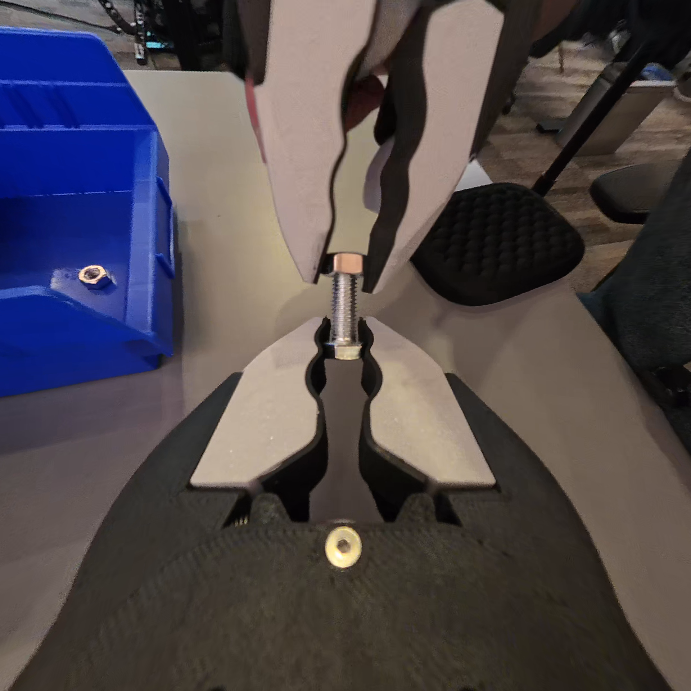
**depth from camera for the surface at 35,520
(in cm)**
Around 15.2cm.

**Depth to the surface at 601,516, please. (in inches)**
I'd say 7.4in.

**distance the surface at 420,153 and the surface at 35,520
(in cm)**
Looks like 25.0cm.

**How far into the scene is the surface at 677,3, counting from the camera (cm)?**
It's about 21.4cm away.

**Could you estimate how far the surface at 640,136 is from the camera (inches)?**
About 83.6in.

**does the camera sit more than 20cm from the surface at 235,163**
Yes

